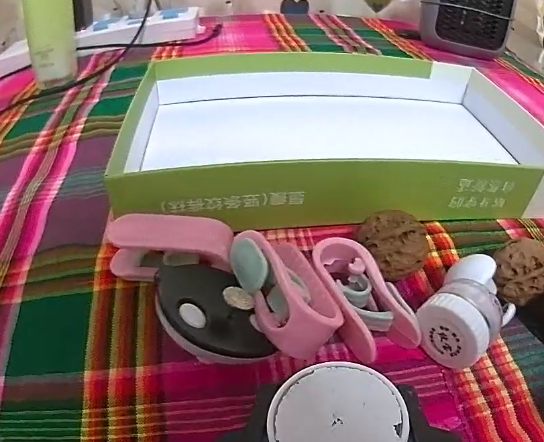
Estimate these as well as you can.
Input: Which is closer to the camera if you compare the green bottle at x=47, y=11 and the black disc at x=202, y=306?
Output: black disc
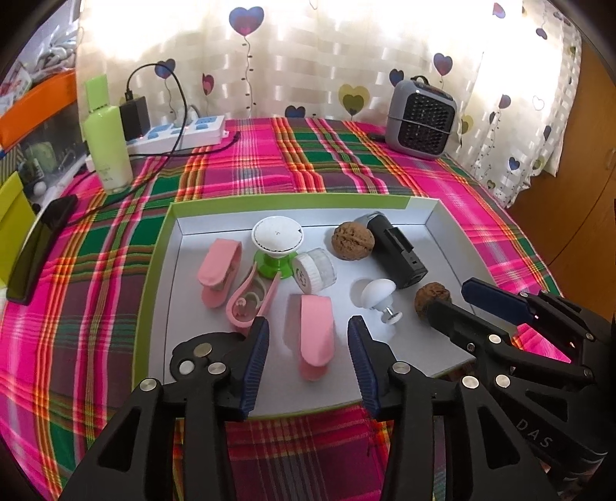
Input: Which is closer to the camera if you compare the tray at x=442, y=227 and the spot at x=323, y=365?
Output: spot at x=323, y=365
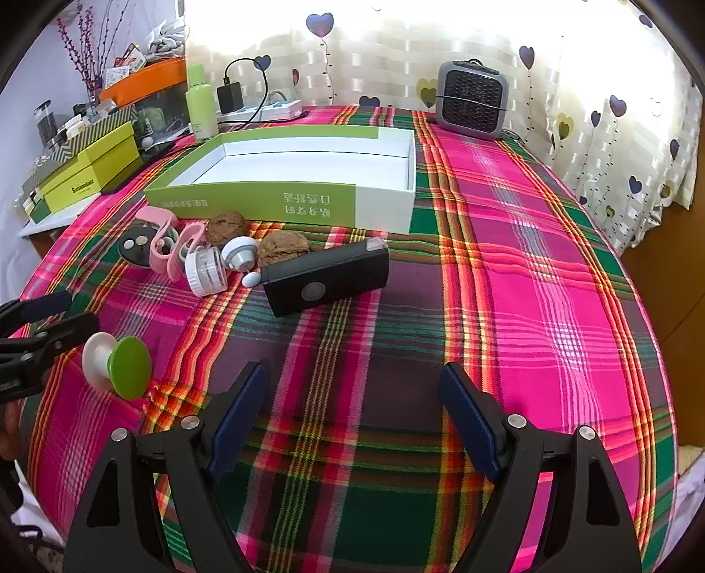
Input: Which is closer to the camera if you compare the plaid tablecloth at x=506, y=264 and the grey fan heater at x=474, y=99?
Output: plaid tablecloth
